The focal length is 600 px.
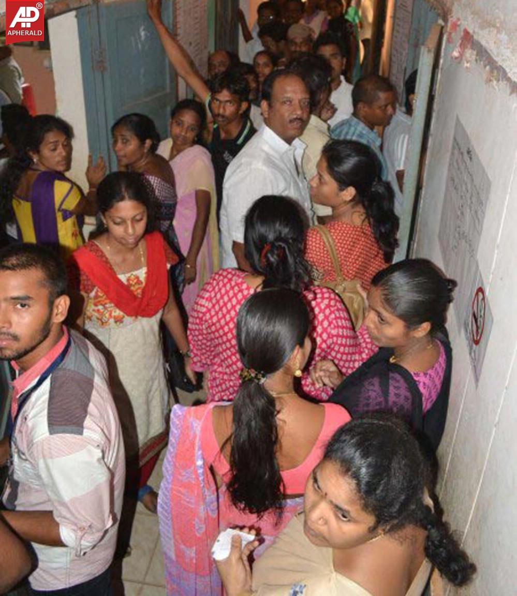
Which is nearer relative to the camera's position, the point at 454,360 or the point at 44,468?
the point at 44,468

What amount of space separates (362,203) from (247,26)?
663 centimetres

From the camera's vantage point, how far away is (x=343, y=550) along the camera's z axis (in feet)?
4.67

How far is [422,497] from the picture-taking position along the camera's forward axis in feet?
4.80

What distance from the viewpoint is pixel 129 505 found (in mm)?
3262

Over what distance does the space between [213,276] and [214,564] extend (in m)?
1.12

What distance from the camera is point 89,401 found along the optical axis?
70.4 inches

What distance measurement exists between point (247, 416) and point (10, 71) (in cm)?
342

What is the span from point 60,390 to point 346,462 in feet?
2.83

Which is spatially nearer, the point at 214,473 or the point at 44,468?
the point at 44,468

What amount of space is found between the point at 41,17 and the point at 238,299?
2.31 metres

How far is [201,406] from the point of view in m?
2.01

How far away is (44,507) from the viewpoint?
1903 mm

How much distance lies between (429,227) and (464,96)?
0.87m

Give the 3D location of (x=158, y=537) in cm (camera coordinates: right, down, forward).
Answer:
(-52, 125, 314)

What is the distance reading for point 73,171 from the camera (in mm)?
4531

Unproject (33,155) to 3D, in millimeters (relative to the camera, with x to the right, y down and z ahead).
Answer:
(-1326, -840, 3543)

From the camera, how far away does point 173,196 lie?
3744mm

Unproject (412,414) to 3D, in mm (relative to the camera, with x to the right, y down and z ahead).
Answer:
(523, 397, 2047)

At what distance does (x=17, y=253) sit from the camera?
6.17 feet

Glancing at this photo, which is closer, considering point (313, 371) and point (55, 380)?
point (55, 380)

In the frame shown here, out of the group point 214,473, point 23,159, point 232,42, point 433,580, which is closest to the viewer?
point 433,580

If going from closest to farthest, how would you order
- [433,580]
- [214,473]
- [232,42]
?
[433,580] < [214,473] < [232,42]
